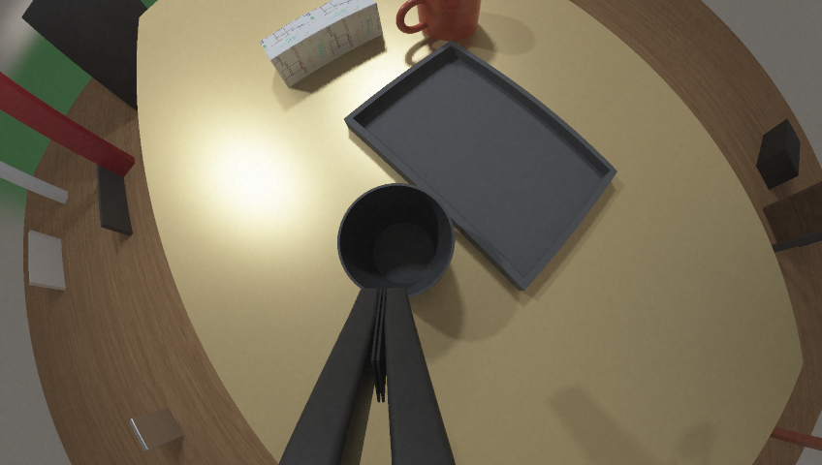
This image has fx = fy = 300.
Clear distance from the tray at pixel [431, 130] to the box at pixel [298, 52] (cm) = 8.8 cm
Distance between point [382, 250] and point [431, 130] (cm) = 13.0 cm
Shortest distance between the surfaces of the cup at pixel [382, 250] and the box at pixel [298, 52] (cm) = 21.2 cm
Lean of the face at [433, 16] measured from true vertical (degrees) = 2°
